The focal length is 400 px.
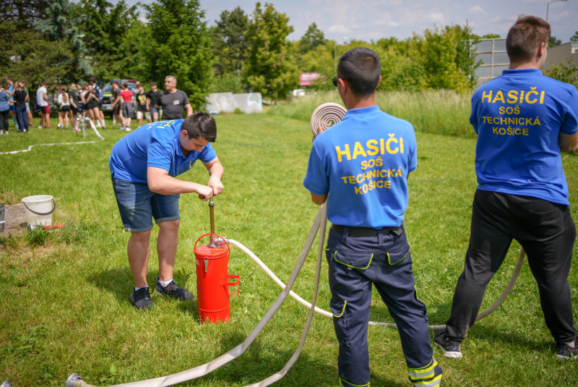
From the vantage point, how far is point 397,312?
218 centimetres

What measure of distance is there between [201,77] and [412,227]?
2170cm

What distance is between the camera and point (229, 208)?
6820 millimetres

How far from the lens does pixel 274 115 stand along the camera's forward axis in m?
31.3

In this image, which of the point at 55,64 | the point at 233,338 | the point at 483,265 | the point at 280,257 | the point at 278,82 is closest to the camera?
the point at 483,265

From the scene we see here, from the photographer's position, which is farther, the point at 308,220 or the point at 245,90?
the point at 245,90

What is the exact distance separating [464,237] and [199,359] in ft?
12.9

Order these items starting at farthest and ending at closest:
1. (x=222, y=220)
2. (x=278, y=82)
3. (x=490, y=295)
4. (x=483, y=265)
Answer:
(x=278, y=82)
(x=222, y=220)
(x=490, y=295)
(x=483, y=265)

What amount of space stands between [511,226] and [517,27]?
1.26 m

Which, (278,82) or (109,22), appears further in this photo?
(278,82)

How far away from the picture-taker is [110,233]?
5.53 m

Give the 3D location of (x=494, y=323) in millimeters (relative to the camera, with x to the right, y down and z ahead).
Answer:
(1724, 1091, 3363)

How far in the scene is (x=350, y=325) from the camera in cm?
207

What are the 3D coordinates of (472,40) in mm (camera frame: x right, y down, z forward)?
(9387, -7850, 20547)

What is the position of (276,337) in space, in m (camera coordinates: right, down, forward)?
(-0.10, 1.18, 3.28)

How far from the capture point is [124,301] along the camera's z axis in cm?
372

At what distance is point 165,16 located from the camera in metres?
22.4

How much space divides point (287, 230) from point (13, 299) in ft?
10.9

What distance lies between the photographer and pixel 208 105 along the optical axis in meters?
36.3

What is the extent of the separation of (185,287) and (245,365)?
1.37 m

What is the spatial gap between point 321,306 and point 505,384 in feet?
5.23

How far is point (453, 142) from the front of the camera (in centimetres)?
1308

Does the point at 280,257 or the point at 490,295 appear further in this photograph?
the point at 280,257
